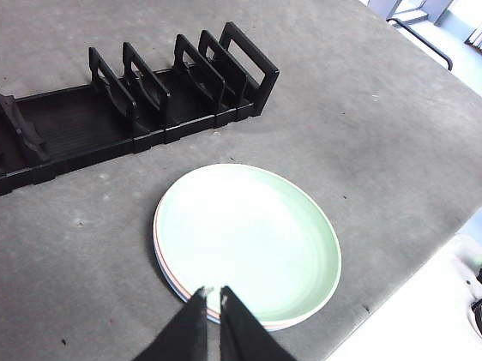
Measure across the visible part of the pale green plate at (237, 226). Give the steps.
Real span ≈ 21.3 cm
Edge pixels: (153, 230), (340, 260)
Apparent span = sqrt((340 - 153)^2 + (260 - 230)^2) = 189 px
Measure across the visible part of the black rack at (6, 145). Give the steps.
Real span ≈ 13.2 cm
Edge pixels: (90, 48), (124, 154)
Apparent span = sqrt((124 - 90)^2 + (154 - 48)^2) = 111 px
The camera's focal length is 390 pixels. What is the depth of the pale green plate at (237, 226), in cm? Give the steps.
Depth = focal length * real span / apparent span = 390 * 21.3 / 189 = 44.0 cm
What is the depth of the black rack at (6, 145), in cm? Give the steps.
Depth = focal length * real span / apparent span = 390 * 13.2 / 111 = 46.4 cm
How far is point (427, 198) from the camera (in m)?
0.590
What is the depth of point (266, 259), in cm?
44.0
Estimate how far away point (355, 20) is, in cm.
88.4
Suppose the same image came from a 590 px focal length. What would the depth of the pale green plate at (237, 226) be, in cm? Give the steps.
Depth = focal length * real span / apparent span = 590 * 21.3 / 189 = 66.5 cm
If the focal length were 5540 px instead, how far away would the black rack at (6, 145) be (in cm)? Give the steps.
Depth = focal length * real span / apparent span = 5540 * 13.2 / 111 = 658.8 cm
